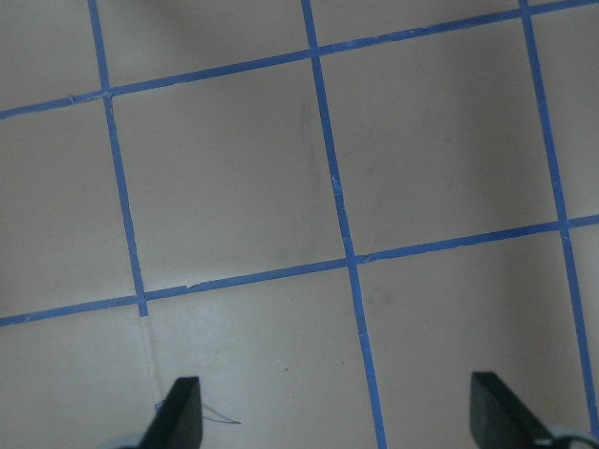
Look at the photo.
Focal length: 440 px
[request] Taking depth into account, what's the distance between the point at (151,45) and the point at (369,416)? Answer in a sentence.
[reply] My estimate is 48.9 centimetres.
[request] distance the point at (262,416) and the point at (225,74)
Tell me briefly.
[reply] Around 39.1 centimetres, point to point.
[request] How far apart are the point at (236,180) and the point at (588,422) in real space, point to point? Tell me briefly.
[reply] approx 48.0 centimetres
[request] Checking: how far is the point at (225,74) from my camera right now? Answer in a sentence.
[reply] Its depth is about 50.4 centimetres.
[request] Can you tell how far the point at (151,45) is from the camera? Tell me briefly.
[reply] About 50.7 centimetres.
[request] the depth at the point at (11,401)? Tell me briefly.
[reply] Estimated at 52.2 centimetres.
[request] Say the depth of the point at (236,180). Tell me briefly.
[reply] 50.5 centimetres from the camera.
